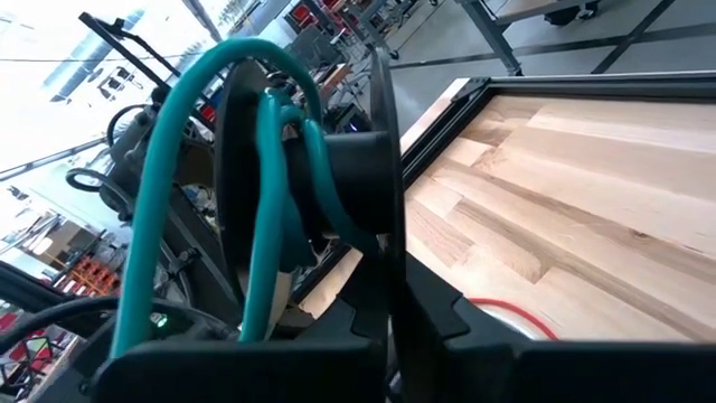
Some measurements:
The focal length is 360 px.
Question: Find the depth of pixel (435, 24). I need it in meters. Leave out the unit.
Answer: 4.50

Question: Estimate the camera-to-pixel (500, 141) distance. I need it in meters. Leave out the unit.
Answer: 0.53

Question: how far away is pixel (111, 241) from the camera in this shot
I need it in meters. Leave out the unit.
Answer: 4.46

